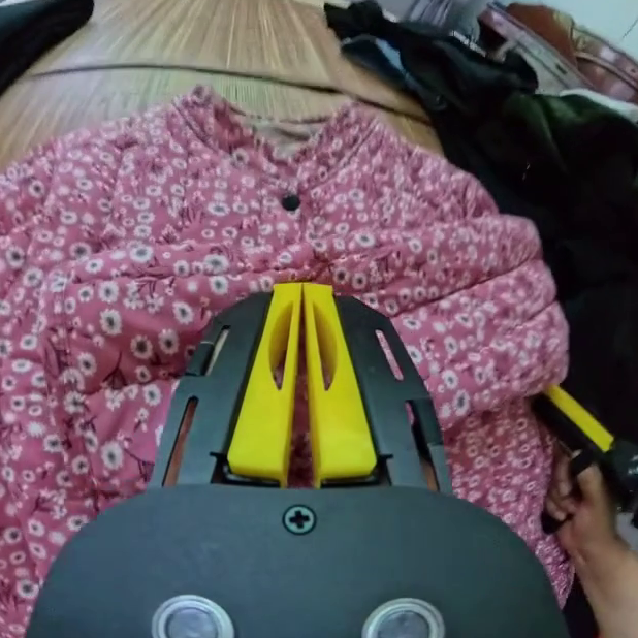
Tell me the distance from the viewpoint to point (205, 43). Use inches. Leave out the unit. 12.2
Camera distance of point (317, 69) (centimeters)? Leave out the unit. 36.8
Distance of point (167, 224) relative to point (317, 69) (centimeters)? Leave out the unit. 40.6
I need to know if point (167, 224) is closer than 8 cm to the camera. Nope
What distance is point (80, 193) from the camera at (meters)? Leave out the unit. 0.151
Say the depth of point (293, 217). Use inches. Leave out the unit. 8.9
